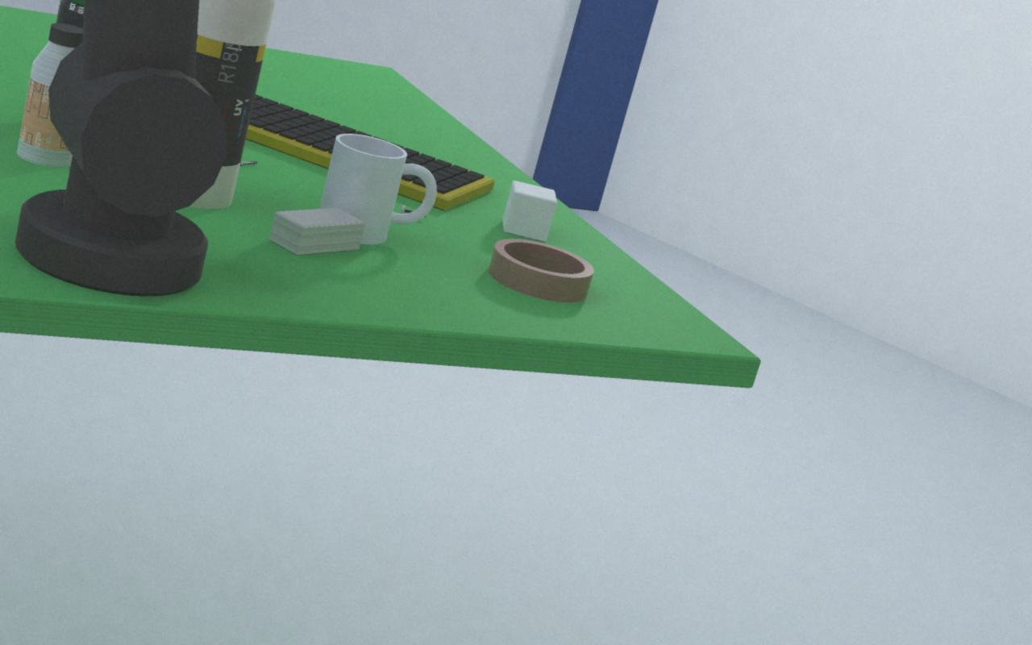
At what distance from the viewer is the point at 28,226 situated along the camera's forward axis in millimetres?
1372

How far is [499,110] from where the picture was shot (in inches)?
205.05

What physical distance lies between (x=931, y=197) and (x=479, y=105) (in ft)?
4.592

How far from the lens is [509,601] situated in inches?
108.30

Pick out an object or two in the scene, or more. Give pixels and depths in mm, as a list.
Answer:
- mug [372, 184]: 1621 mm

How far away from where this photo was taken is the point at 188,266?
1.395m

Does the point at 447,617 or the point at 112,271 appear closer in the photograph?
the point at 112,271

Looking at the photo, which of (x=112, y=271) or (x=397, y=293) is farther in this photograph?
(x=397, y=293)

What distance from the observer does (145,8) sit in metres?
1.318

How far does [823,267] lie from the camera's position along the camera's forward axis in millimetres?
4663

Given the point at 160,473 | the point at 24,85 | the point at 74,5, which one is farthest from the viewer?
the point at 160,473

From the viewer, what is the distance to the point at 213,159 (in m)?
1.365

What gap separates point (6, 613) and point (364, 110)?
0.821 m

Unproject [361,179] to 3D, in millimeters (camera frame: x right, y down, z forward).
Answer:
(-136, -126, 1618)

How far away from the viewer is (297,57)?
7.514ft

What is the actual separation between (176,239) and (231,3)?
0.252 m

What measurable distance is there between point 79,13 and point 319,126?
1.082 feet

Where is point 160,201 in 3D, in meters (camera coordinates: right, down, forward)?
(-0.264, -0.090, 1.361)
